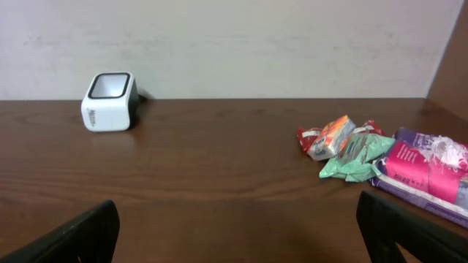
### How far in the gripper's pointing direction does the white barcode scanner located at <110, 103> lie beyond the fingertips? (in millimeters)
Around 353 millimeters

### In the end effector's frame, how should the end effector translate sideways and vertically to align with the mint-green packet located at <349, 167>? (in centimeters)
Right by 16.6 centimeters; down by 11.6 centimeters

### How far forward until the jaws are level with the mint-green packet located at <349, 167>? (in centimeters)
Around 21.3 centimeters

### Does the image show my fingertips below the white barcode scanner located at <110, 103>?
Yes

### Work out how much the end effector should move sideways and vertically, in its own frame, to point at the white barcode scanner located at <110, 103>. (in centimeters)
Left by 23.2 centimeters; down by 6.7 centimeters

